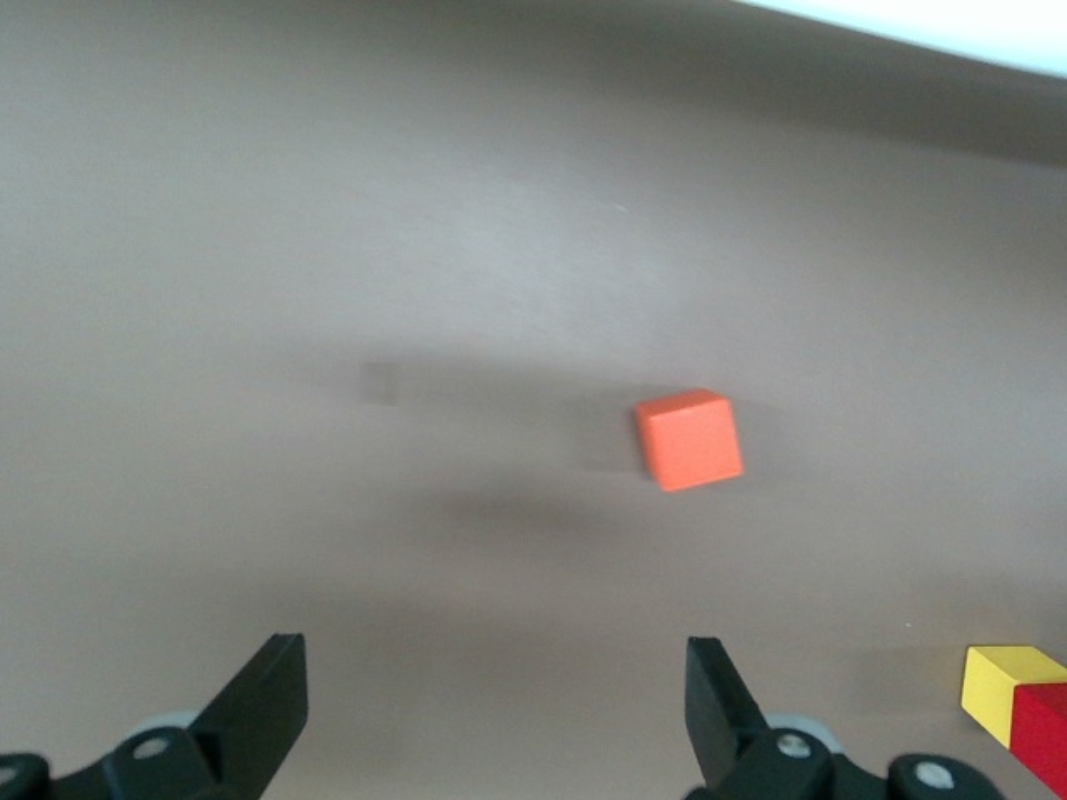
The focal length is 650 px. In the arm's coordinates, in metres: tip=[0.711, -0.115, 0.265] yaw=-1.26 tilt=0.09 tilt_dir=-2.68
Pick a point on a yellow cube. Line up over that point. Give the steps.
Yellow cube: at (999, 687)
Where the gripper would land: (517, 428)
Error right in the image ≈ 0.326 m
Error up in the image ≈ -0.183 m
Image right, in the arm's axes = (cos(yaw), sin(yaw)) = (cos(-1.26), sin(-1.26)) = (0.306, -0.952)
Image up, in the arm's axes = (-sin(yaw), cos(yaw)) = (0.952, 0.306)
Move = error right × image right + error up × image up = 0.326 × (0.306, -0.952) + (-0.183) × (0.952, 0.306) = (-0.074, -0.366) m
Goal = tip + move = (0.711, -0.115) + (-0.074, -0.366) = (0.637, -0.481) m
Length of the move = √((-0.074)² + (-0.366)²) = 0.373 m
Already lined up (within 0.02 m)? 0.373 ≥ 0.02, so no
